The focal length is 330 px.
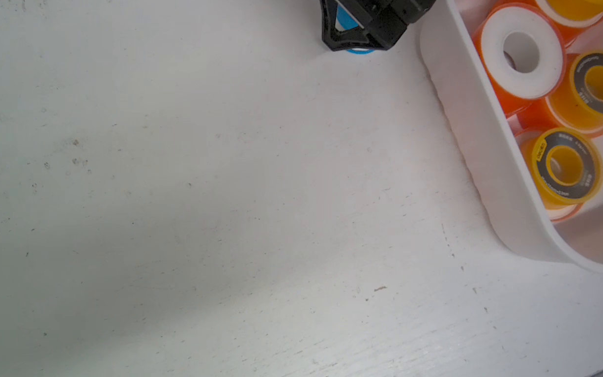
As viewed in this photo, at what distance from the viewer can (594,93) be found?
28.6 centimetres

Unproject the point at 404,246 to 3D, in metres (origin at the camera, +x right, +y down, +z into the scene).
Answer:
(0.082, 0.046, 0.273)

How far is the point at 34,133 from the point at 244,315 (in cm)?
21.8

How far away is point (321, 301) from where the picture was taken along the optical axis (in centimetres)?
25.4

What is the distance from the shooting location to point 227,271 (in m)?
0.250

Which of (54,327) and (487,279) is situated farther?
(487,279)

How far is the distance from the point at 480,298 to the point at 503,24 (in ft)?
0.647

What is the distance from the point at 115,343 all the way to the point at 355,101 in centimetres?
26.4

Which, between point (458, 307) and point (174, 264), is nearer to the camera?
point (174, 264)

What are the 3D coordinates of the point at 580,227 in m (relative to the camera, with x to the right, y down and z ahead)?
(0.235, 0.033, 0.295)

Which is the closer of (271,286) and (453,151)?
(271,286)

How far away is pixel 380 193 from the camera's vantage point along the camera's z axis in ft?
0.919

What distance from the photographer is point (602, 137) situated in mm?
315

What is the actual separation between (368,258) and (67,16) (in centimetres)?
32.1

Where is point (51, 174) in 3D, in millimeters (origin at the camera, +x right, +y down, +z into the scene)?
(-199, -10, 251)

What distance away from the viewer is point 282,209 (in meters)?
0.267

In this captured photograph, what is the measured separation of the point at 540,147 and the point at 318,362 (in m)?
0.224

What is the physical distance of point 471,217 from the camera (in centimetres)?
28.6

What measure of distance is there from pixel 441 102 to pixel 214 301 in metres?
0.250

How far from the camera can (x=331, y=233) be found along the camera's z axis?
0.876 ft

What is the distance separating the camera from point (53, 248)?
9.39 inches
